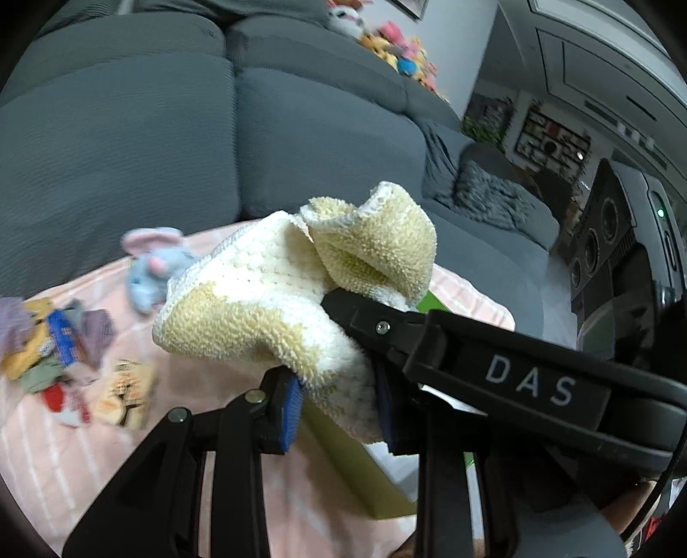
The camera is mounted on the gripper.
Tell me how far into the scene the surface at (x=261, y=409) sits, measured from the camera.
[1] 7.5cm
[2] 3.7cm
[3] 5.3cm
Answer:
[1] 7.5cm
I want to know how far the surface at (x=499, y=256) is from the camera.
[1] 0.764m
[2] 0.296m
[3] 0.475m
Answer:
[1] 0.764m
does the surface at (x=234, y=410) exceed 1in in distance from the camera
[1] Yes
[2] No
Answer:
[1] Yes
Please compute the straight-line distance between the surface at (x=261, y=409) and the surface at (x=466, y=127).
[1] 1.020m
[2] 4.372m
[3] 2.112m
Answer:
[3] 2.112m
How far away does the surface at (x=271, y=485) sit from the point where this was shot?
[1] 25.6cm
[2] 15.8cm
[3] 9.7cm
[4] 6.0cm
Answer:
[2] 15.8cm
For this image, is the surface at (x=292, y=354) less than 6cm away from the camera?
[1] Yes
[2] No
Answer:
[2] No
